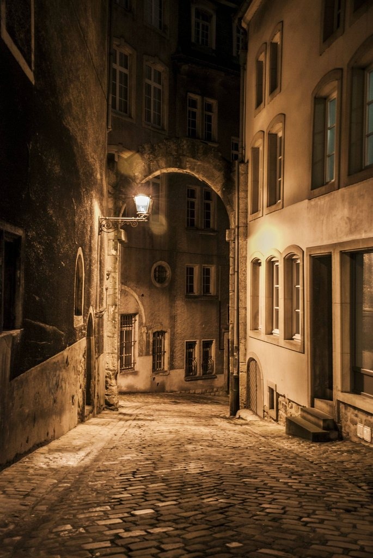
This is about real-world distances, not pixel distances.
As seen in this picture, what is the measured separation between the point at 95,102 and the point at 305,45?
15.6 feet

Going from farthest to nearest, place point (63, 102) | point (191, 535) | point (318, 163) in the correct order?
1. point (318, 163)
2. point (63, 102)
3. point (191, 535)

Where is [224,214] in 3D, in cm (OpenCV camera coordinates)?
(170, -285, 2670)

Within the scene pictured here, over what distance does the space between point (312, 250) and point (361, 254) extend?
1618 mm

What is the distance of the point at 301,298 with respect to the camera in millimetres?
12008

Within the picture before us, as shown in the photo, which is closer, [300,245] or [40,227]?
[40,227]

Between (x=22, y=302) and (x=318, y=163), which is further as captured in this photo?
(x=318, y=163)

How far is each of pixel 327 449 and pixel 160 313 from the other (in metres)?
15.3

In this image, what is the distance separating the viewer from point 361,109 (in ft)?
32.0

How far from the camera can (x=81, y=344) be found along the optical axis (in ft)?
38.4

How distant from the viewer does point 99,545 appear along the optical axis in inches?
179

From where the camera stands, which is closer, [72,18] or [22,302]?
[22,302]

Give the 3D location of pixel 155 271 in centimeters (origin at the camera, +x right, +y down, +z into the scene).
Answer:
(-125, -32, 2408)

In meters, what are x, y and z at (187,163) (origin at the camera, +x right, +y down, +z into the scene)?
(0.02, -3.32, 17.19)

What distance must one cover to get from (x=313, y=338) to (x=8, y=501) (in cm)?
719

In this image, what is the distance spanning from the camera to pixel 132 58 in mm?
22500

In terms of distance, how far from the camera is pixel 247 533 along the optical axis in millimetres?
4789

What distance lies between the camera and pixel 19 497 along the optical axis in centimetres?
579

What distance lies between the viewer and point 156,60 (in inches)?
931

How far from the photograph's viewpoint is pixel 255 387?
16188 mm

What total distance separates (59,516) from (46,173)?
183 inches

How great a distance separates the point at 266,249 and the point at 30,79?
868 cm

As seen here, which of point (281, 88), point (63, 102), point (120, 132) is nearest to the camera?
point (63, 102)
